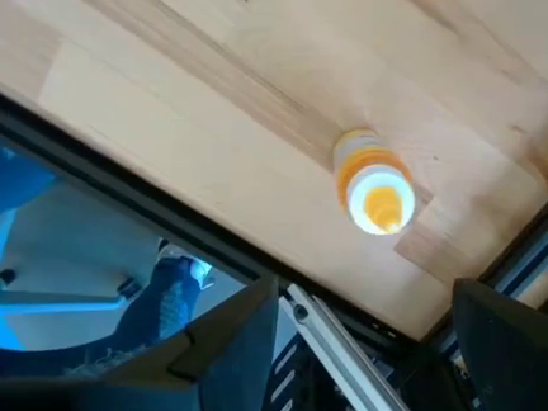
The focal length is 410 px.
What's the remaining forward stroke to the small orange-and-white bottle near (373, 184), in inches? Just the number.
2.7
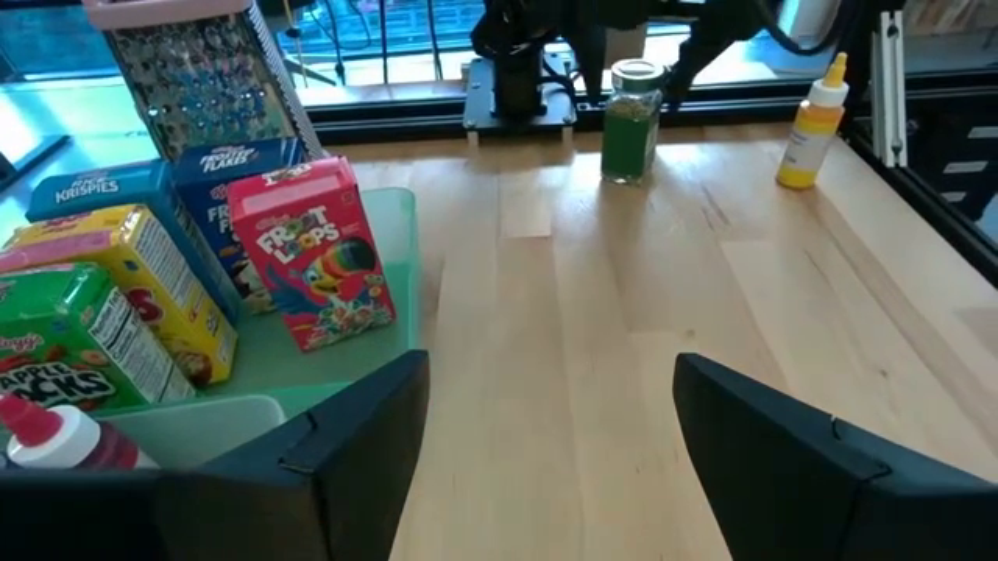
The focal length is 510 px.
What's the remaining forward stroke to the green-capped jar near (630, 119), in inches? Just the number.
15.1
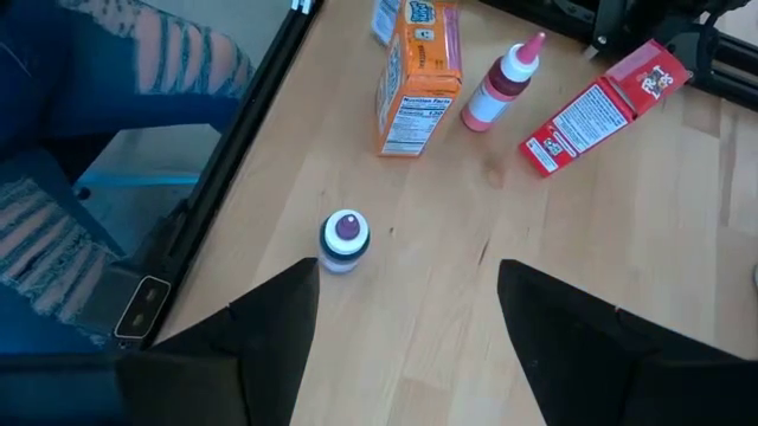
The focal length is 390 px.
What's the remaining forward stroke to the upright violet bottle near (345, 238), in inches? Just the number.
4.9
